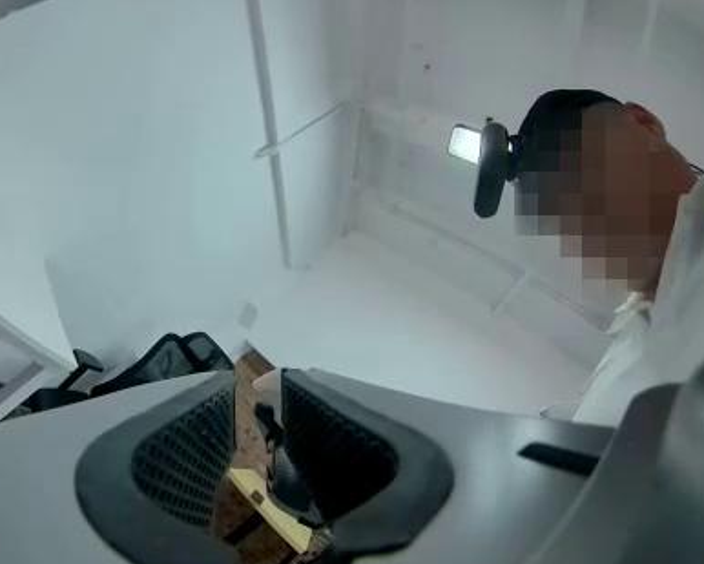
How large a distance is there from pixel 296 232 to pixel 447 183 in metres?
1.420

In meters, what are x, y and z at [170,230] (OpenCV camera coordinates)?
(-0.983, -0.260, 1.271)

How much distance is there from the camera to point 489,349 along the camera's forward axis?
2.691m

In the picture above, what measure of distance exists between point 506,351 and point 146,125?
10.813ft

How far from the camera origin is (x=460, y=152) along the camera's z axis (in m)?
1.741

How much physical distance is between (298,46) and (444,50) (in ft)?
4.061

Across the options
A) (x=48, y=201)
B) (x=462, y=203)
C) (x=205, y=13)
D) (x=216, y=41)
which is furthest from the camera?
(x=462, y=203)

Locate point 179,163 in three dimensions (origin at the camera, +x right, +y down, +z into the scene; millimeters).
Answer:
(-839, -587, 1100)

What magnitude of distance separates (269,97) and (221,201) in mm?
701

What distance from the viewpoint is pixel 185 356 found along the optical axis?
141.4 cm

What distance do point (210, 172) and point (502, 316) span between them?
9.790 feet

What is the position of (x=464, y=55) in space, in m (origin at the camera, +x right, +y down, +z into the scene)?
(0.990, -1.646, 1.745)

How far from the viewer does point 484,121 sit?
2.041 m

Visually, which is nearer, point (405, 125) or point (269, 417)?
point (269, 417)

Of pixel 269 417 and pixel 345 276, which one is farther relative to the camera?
pixel 345 276

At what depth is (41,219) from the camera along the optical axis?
0.630m

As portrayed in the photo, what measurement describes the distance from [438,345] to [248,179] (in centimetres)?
216.2

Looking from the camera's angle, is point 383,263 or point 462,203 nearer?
point 462,203

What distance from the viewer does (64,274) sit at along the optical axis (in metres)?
0.836

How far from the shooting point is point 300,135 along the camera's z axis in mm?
1706

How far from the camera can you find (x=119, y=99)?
67.4 centimetres

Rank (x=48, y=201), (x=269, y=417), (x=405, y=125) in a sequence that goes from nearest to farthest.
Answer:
(x=269, y=417) → (x=48, y=201) → (x=405, y=125)

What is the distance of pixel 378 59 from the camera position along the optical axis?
6.199 ft
